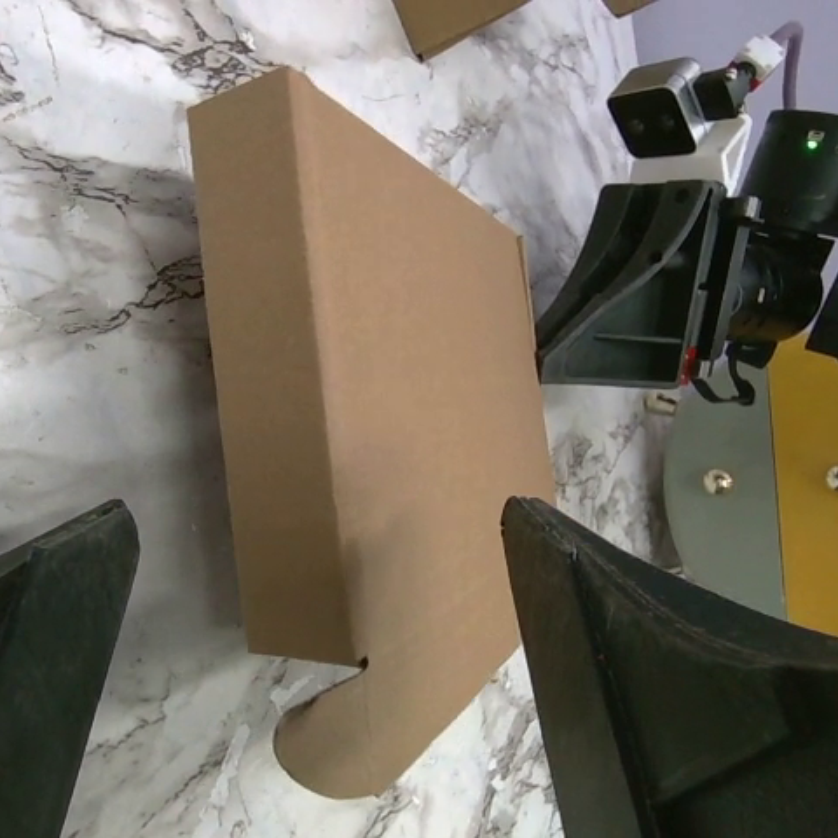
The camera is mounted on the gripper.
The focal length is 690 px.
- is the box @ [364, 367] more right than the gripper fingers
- Yes.
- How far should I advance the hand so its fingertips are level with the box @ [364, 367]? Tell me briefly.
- The axial distance from the jaws to the box @ [364, 367] is 1.4 inches.
